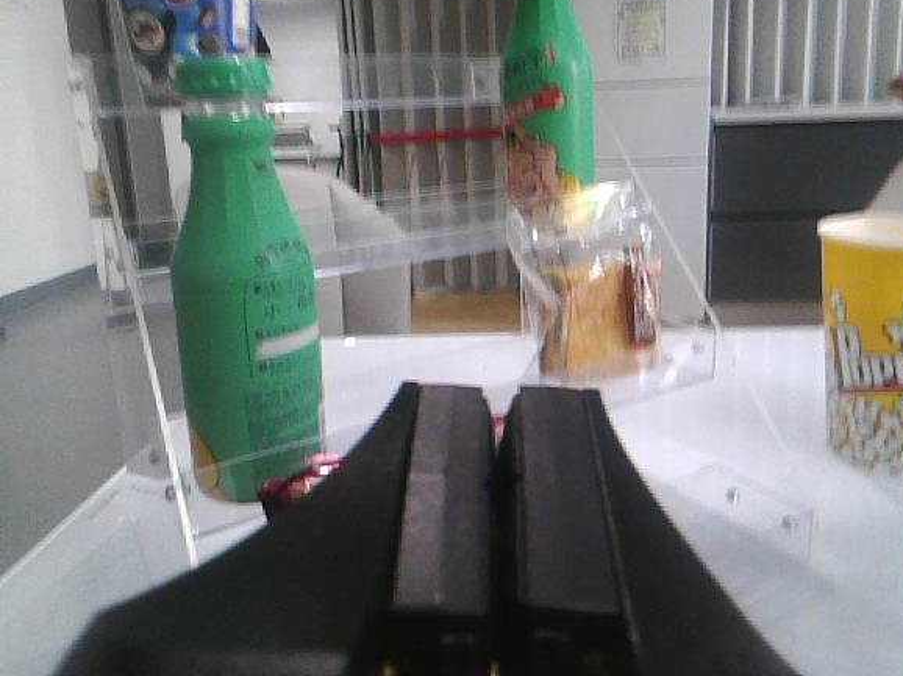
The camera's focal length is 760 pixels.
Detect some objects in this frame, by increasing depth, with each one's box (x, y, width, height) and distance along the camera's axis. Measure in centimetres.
- dark red object: [258, 453, 83, 68]; 33.1 cm
- green bottle: [172, 58, 150, 443]; 34.5 cm
- brown snack bag: [541, 259, 117, 120]; 48.7 cm

